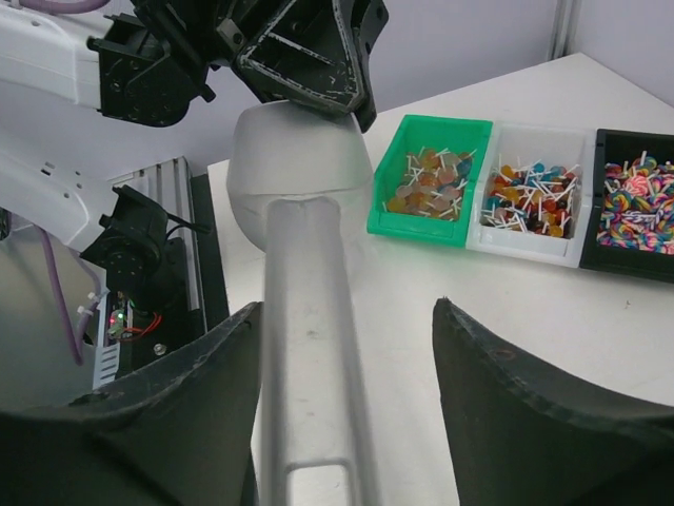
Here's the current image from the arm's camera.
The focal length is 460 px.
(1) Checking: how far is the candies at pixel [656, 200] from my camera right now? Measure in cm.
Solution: 50.0
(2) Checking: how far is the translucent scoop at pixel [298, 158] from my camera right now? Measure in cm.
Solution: 19.9
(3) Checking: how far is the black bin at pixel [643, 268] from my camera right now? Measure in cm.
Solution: 44.7
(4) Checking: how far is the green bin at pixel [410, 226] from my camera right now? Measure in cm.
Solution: 53.5
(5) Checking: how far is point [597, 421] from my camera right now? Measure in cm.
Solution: 5.2
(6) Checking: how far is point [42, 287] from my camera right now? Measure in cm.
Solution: 63.7
